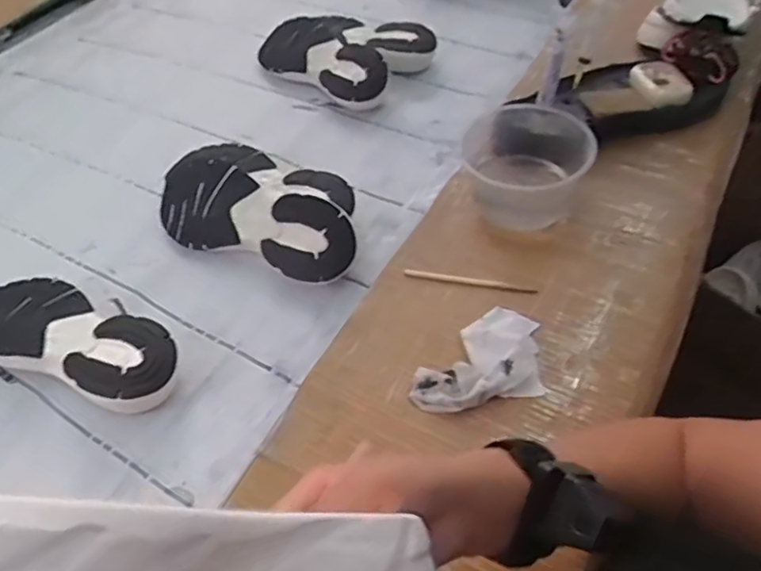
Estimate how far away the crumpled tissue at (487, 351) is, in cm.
54.2
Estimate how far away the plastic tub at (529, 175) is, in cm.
67.9
